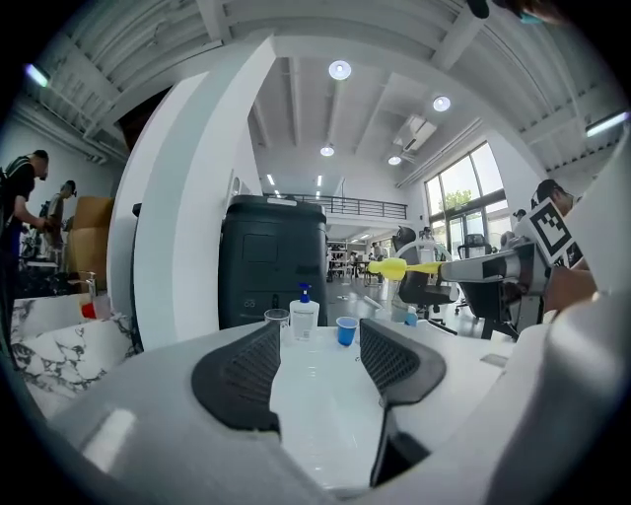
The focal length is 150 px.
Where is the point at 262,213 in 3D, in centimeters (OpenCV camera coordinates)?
(-25.4, -15.6, 65.5)

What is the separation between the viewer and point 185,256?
1.152 feet

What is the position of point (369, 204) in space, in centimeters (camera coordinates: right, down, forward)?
(222.7, -185.3, 614.8)

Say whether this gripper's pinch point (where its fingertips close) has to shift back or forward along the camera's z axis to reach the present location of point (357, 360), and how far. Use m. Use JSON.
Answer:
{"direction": "forward", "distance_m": 0.240}

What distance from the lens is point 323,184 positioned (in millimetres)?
6072

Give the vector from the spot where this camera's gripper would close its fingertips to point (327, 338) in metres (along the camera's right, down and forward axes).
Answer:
(0.026, 0.259, 0.350)

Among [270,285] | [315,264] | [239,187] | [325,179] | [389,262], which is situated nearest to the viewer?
[389,262]

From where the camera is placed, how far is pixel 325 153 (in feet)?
16.85

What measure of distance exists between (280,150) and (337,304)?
5928 millimetres

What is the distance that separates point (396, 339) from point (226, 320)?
733 millimetres

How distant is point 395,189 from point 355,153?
2422 millimetres

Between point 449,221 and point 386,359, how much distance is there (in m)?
6.08

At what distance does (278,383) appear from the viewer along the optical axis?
0.26 metres

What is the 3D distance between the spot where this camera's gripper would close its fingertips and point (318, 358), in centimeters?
35.6

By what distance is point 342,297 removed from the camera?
2937 mm

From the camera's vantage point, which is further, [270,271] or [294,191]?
[294,191]

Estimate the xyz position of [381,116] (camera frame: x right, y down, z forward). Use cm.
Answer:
(199.7, -413.4, 360.0)

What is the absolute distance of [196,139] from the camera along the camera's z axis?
0.34 meters

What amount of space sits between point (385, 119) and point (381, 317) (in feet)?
18.85

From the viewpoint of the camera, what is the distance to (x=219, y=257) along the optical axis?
62.3cm

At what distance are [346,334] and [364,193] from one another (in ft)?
21.37

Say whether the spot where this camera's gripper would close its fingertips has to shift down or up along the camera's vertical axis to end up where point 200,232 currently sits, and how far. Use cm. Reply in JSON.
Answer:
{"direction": "up", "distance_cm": 10.3}

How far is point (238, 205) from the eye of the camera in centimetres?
60.4

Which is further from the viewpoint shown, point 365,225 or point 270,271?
point 365,225

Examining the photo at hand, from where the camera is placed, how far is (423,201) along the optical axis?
507.9 centimetres

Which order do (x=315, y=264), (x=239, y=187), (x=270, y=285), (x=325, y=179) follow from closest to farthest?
1. (x=270, y=285)
2. (x=315, y=264)
3. (x=239, y=187)
4. (x=325, y=179)

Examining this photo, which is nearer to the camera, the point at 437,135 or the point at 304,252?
the point at 304,252
